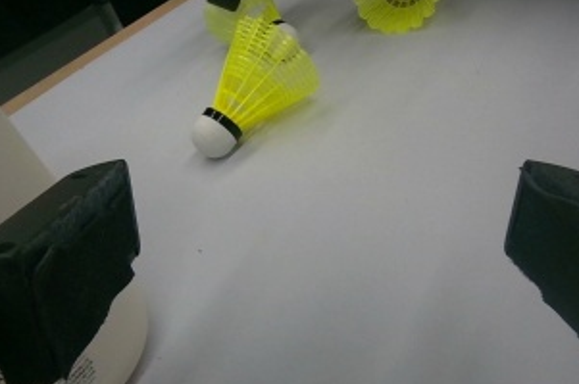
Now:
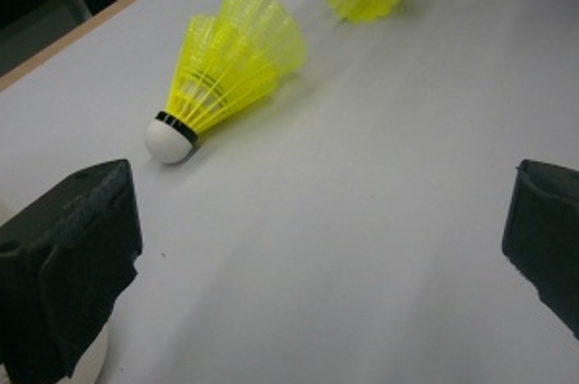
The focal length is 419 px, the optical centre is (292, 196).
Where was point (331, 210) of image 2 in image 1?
[372, 210]
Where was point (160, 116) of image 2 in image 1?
[207, 112]
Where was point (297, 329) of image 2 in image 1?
[339, 324]
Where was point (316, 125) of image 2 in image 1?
[354, 129]
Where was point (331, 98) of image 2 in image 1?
[369, 104]
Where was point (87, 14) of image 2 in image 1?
[118, 25]
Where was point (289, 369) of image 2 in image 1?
[331, 363]
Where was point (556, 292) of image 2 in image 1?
on the gripper
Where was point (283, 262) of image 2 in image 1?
[324, 258]
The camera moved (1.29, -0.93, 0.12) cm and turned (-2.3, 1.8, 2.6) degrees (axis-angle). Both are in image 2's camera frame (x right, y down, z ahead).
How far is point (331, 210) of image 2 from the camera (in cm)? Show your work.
In image 1: (372, 210)
Lens distortion: small
Corrected for the turn = (372, 210) rotated by (2.3, -1.8, -2.6) degrees = (359, 190)
Disparity in x = 359 - 331 = 28 px
Pixels from centre = 359 - 292 = 67 px
Depth = (focal length * move right - pixels from centre * move ahead) / disparity = (419 * 1.29 - 67 * 0.12) / 28 = (540.51 - 8.04) / 28 = 532.47 / 28 = 19.0 cm
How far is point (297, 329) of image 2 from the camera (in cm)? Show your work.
In image 1: (339, 324)
Lens distortion: small
Corrected for the turn = (339, 324) rotated by (2.3, -1.8, -2.6) degrees = (331, 304)
Disparity in x = 331 - 297 = 34 px
Pixels from centre = 331 - 292 = 39 px
Depth = (focal length * move right - pixels from centre * move ahead) / disparity = (419 * 1.29 - 39 * 0.12) / 34 = (540.51 - 4.68) / 34 = 535.83 / 34 = 15.8 cm
